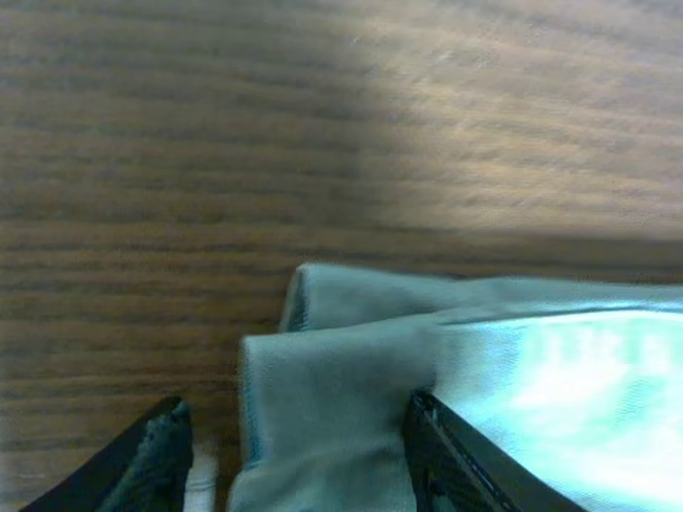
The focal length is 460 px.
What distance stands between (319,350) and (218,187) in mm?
41

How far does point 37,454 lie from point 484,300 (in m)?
0.103

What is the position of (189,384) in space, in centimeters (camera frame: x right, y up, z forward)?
(-3.3, -2.8, 9.6)

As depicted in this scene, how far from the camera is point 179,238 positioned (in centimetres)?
9.6

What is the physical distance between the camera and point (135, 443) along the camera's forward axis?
68mm

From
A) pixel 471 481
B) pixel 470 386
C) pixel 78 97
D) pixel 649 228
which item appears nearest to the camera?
pixel 471 481

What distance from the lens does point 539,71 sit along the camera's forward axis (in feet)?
0.405

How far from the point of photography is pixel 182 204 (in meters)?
0.096

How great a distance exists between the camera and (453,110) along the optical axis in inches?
4.56

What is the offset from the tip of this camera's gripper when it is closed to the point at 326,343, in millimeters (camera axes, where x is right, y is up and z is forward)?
(6, 15, 3)

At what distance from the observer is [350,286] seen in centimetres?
10.4

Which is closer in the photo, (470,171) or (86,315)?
(86,315)

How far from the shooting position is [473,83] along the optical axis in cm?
11.8

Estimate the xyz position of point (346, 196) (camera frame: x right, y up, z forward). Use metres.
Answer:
(0.001, 0.014, 0.107)

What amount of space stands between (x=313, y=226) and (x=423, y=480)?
0.056 metres

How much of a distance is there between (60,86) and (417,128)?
79mm

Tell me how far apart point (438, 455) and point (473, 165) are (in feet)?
0.230

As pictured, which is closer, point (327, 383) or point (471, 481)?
point (471, 481)

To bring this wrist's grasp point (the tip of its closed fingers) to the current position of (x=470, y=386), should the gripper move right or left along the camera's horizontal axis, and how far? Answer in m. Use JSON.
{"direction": "right", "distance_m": 0.039}

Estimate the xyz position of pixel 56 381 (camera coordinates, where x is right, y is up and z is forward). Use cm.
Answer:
(-5.8, -2.6, 8.8)

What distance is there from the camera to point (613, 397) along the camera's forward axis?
0.403 feet

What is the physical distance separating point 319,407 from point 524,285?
0.060 meters

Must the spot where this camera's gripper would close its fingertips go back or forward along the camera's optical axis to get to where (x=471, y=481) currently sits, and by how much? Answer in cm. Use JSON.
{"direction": "back", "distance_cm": 2.9}

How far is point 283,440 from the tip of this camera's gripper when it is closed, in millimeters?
6

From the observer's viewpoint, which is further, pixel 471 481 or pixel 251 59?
pixel 251 59

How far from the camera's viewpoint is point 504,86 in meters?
0.120

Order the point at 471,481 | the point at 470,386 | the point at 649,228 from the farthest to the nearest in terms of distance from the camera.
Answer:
1. the point at 649,228
2. the point at 470,386
3. the point at 471,481
